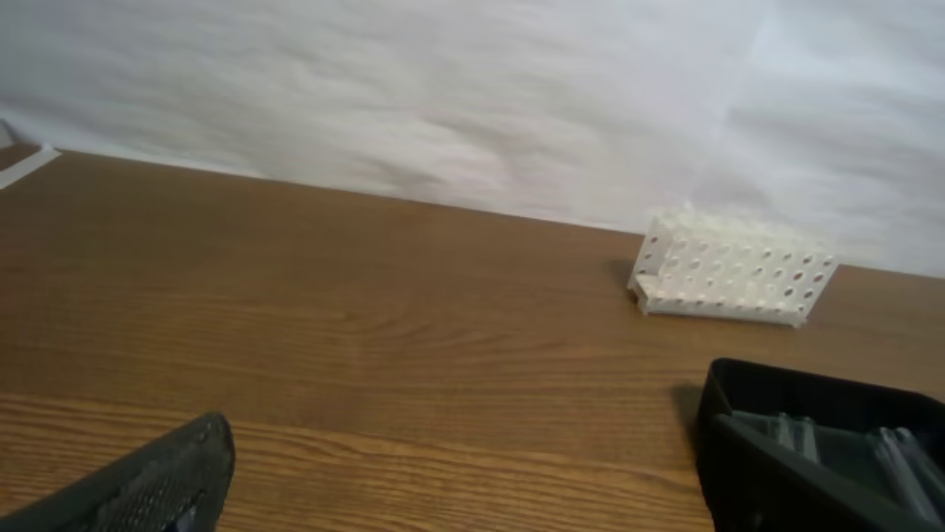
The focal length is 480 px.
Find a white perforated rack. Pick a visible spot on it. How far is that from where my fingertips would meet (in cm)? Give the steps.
Where the fingertips would meet: at (463, 444), depth: about 9.6 cm
White perforated rack: at (733, 268), depth: about 45.9 cm
Ahead = object depth - fingertip depth = 45.9 - 9.6 = 36.3 cm
Right of the fingertips: about 26.1 cm
Down from the fingertips: about -3.5 cm
Straight-line distance = sqrt(ahead^2 + right^2 + down^2) = sqrt(36.3^2 + 26.1^2 + (-3.5)^2) = 44.8 cm
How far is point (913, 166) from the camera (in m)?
0.588
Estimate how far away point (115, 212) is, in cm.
50.6
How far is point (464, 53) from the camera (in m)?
0.549
